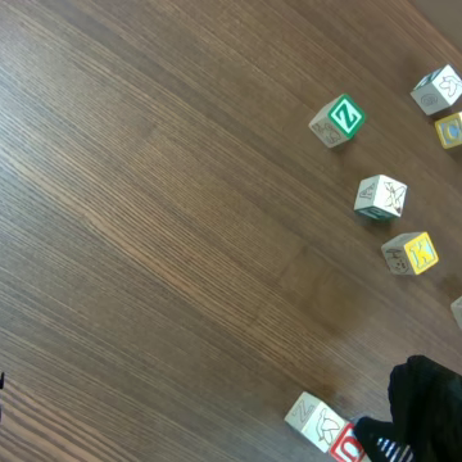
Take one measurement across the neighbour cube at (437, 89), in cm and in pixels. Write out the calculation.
Actual span ≈ 3.5 cm
Edges: (427, 76), (450, 105)
Apparent span = √((450 - 427)² + (105 - 76)²) = 37 px
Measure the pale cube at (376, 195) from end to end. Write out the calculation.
Actual span ≈ 4.0 cm
Edges: (358, 191), (404, 203)
Apparent span = √((404 - 358)² + (203 - 191)²) = 48 px
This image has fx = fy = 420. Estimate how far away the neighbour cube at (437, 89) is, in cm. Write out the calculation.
Distance = focal length × actual span / apparent span = 420 × 3.5 / 37 = 39.7 cm
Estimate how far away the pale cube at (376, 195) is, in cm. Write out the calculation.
Distance = focal length × actual span / apparent span = 420 × 4.0 / 48 = 35.0 cm
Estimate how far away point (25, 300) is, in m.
0.304
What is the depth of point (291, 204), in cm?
37.0
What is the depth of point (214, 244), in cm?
34.7
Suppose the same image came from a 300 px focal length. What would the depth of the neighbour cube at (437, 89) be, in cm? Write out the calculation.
Distance = focal length × actual span / apparent span = 300 × 3.5 / 37 = 28.4 cm
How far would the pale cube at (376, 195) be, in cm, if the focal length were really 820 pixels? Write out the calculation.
Distance = focal length × actual span / apparent span = 820 × 4.0 / 48 = 68.3 cm
